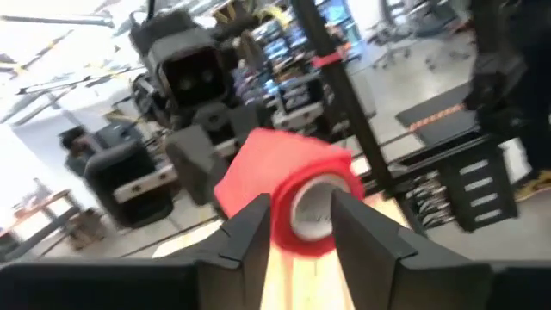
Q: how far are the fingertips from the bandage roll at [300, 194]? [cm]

0.6

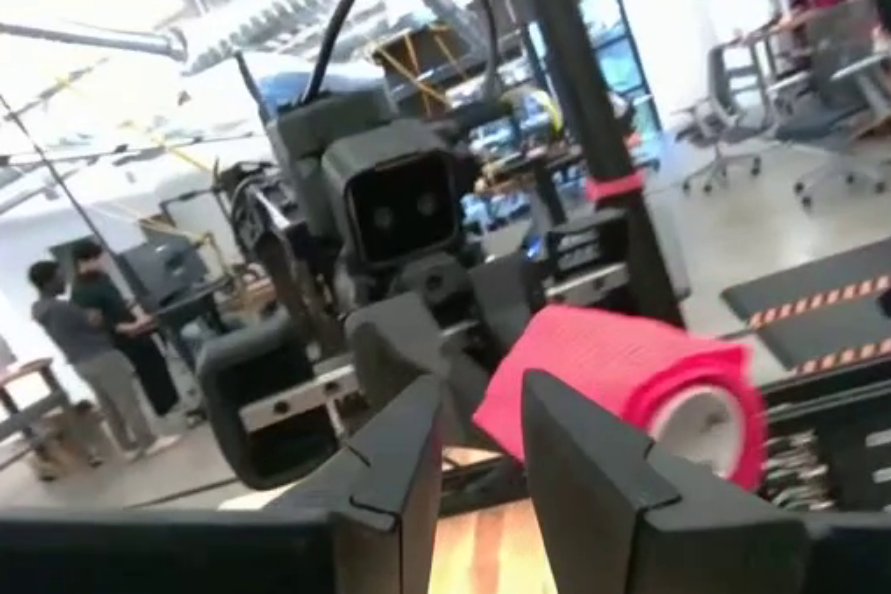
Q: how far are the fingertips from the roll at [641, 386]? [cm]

3.8

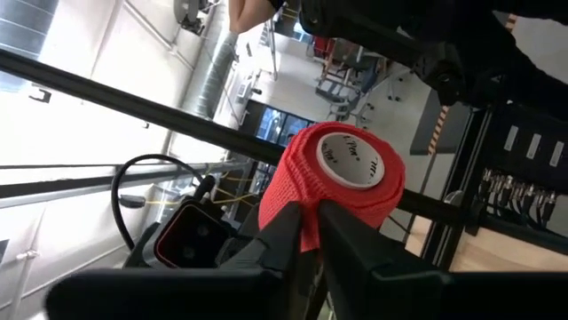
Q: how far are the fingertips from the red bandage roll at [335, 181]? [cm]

1.5

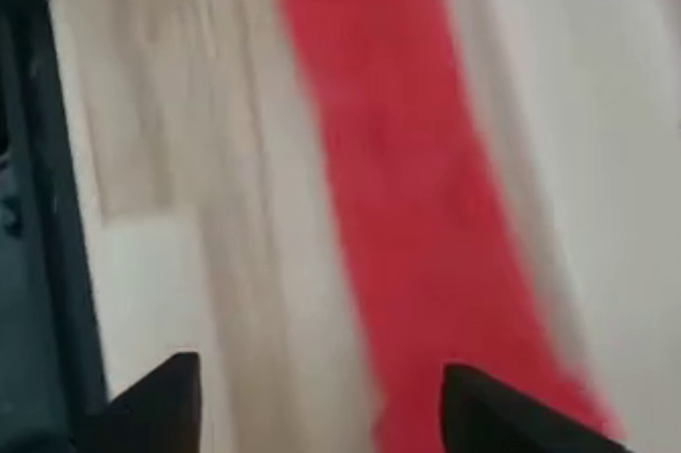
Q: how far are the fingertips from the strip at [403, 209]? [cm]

10.1

